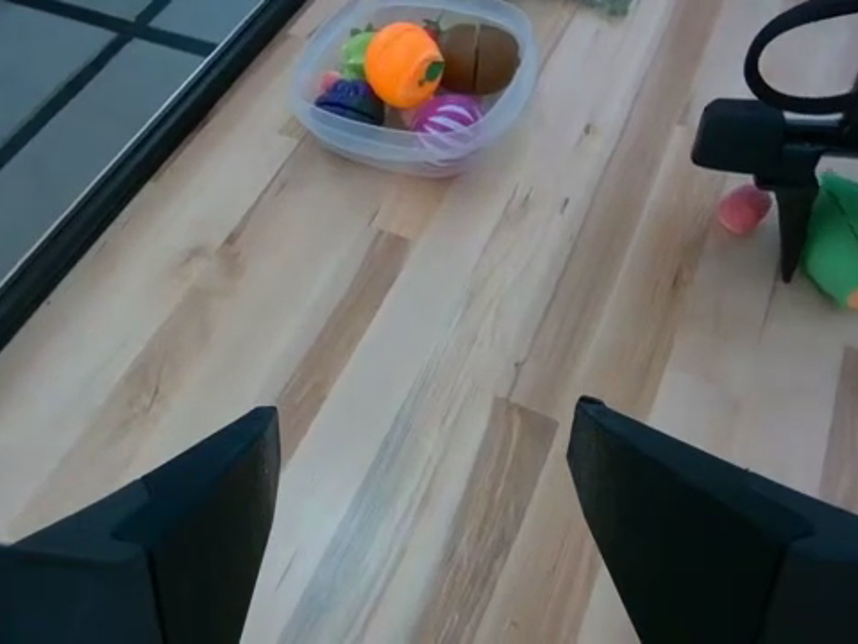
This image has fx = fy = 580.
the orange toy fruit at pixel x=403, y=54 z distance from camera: 39 centimeters
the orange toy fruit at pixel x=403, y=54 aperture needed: 6 centimeters
